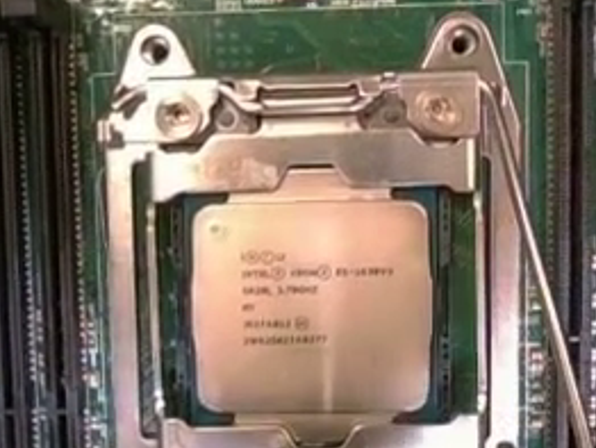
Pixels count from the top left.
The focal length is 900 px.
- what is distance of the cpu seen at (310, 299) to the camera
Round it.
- 16 centimetres
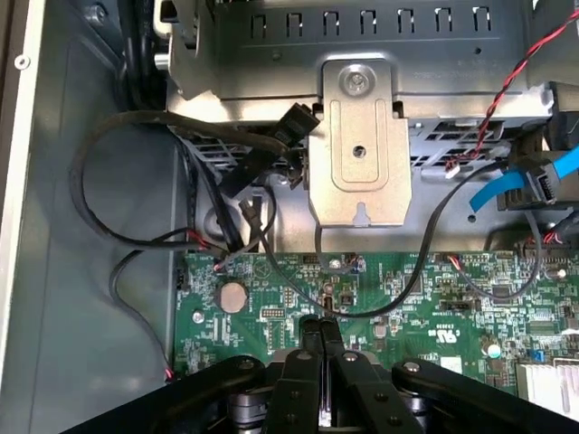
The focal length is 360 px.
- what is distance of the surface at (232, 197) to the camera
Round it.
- 27 centimetres
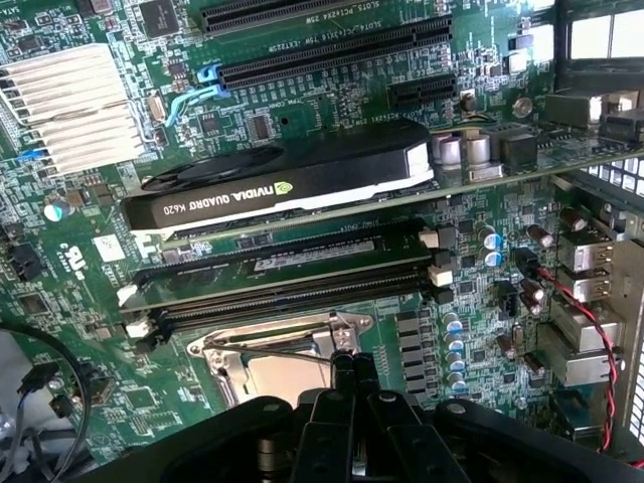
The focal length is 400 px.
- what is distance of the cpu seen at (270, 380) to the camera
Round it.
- 22 centimetres
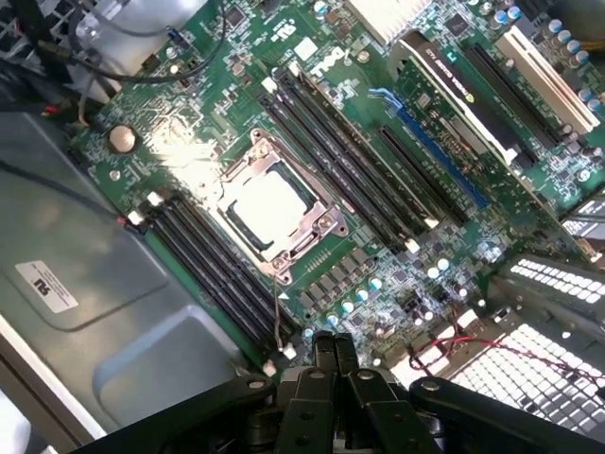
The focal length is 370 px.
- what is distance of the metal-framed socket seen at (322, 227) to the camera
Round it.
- 27 centimetres
